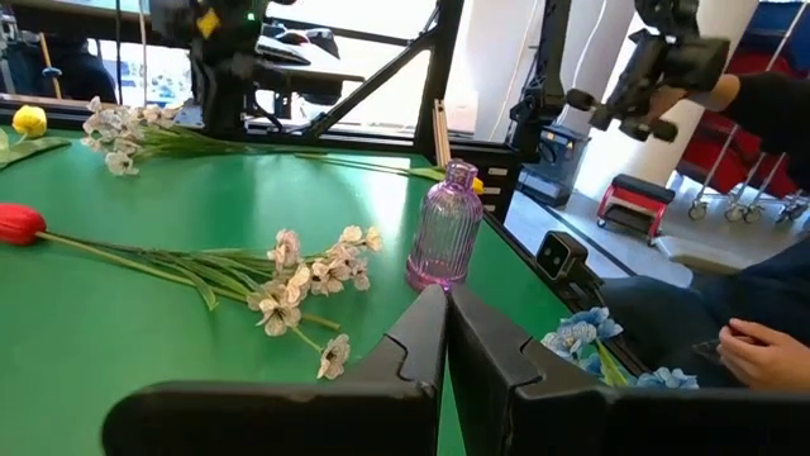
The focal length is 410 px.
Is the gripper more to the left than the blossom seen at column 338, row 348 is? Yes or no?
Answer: No.
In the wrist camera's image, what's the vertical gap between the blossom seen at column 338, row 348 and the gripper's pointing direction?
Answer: Jog 13.6 centimetres down.
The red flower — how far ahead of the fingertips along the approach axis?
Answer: 24.7 centimetres in the pointing direction.
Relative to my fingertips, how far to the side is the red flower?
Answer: That's 35.8 centimetres to the left.
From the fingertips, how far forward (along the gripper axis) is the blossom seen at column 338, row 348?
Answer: 16.9 centimetres or so.
